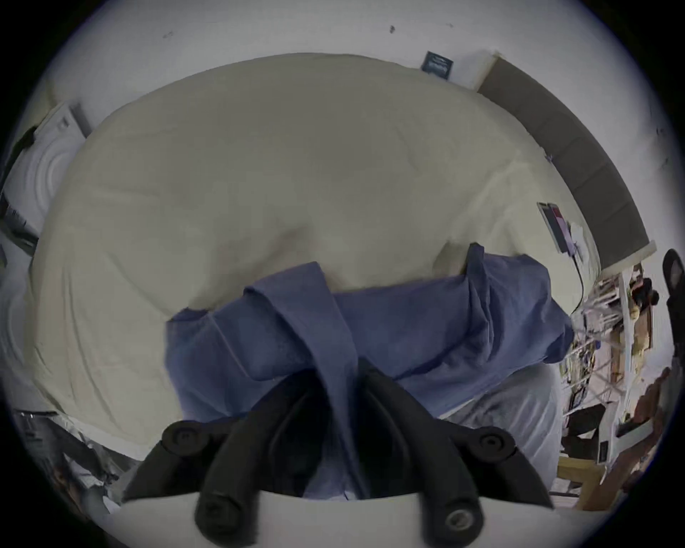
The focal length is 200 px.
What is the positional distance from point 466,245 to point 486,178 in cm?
19.7

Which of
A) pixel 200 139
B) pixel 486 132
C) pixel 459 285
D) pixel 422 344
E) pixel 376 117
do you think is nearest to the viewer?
pixel 422 344

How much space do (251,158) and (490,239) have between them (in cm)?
34.5

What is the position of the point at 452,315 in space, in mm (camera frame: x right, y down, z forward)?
(104, 39, 171)

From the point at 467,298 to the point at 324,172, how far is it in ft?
0.69

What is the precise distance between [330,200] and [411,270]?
0.373 ft

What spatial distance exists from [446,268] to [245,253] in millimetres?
211

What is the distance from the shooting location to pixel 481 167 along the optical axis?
304 millimetres

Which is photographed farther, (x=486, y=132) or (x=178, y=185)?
(x=486, y=132)

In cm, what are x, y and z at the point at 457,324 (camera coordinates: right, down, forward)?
(11.0, 4.8, 17.1)

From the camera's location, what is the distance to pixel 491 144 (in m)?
0.36

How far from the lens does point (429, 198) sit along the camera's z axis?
0.786 ft

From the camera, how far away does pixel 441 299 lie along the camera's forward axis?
0.17 m

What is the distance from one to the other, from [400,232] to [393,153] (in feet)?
0.45

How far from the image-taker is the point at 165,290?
150 mm

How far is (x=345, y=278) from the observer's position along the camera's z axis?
0.18m

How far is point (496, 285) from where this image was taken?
18.8 cm

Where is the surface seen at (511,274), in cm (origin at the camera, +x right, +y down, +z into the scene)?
(21.9, -0.1, 20.4)

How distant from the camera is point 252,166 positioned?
208mm

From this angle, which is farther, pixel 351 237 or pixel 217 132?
pixel 217 132

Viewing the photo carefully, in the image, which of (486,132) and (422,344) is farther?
(486,132)

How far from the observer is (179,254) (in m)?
0.16

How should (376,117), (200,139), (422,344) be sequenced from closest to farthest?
(422,344) → (200,139) → (376,117)
